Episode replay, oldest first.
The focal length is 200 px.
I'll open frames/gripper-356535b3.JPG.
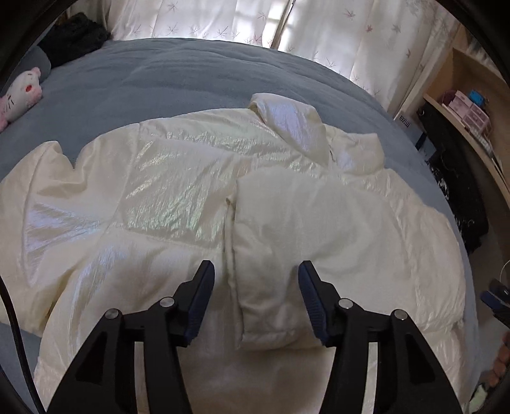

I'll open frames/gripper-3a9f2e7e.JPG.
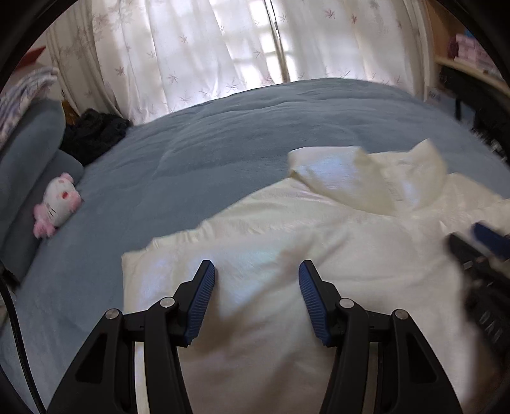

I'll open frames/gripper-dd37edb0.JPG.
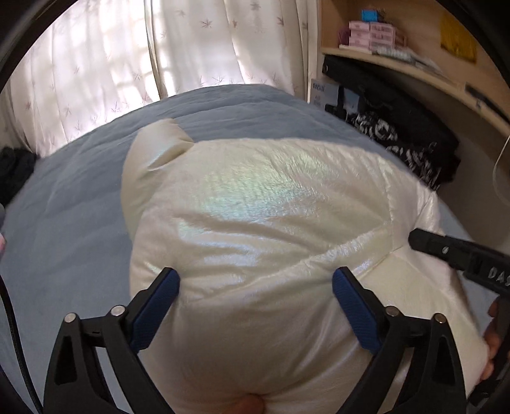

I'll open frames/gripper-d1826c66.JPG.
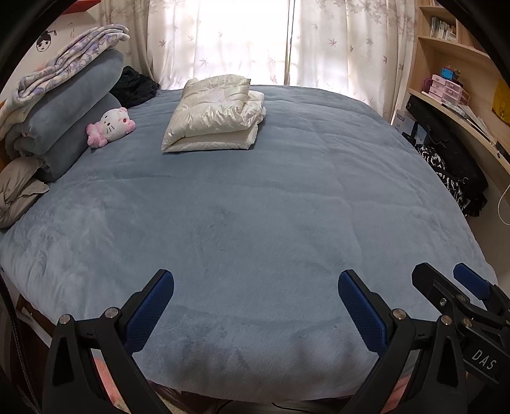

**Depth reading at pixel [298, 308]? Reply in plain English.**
Around 254 millimeters.

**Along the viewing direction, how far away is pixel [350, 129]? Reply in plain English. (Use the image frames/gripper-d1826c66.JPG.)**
It's roughly 644 millimeters from the lens.

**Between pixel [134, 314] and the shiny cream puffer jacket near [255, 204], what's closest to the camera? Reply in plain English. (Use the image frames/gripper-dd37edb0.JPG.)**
Pixel [134, 314].

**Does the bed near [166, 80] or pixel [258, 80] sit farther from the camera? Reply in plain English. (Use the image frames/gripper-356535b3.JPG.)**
Pixel [258, 80] is the farther one.

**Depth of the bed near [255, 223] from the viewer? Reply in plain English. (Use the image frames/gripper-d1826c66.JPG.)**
About 355 millimeters from the camera.

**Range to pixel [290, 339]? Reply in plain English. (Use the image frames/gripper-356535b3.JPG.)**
107 millimeters, roughly.

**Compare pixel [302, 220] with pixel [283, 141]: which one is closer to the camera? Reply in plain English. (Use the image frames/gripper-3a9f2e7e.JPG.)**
It's pixel [302, 220].

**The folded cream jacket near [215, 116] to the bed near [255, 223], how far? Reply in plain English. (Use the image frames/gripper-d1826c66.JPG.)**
Somewhere around 320 millimeters.

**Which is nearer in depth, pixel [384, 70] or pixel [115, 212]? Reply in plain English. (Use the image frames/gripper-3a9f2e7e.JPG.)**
That's pixel [115, 212].

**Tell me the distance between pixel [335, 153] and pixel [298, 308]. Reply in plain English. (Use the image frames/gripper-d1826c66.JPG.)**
I'd say 445 millimeters.

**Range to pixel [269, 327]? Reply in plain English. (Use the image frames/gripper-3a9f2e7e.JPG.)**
The camera is 97 millimeters from pixel [269, 327].

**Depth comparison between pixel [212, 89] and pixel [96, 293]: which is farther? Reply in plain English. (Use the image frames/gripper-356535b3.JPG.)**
Pixel [212, 89], by depth.

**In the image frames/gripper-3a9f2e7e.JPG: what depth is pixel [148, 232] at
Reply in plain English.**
It's 245 millimeters away.

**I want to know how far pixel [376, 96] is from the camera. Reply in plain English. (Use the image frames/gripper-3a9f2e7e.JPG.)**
Somewhere near 470 millimeters.

